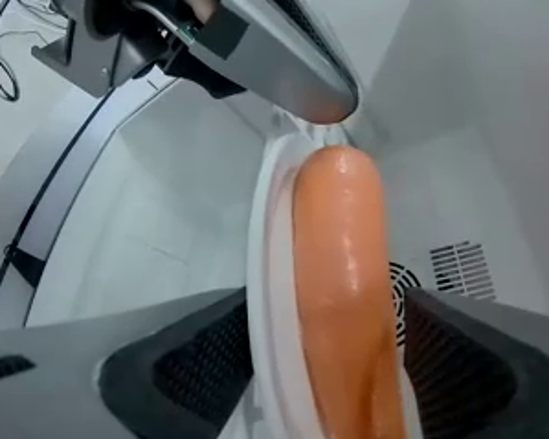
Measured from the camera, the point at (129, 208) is 33 centimetres away.
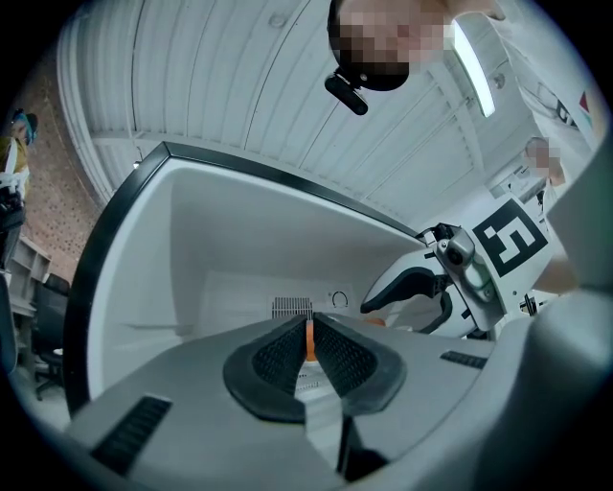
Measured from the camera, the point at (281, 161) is 168 centimetres away.
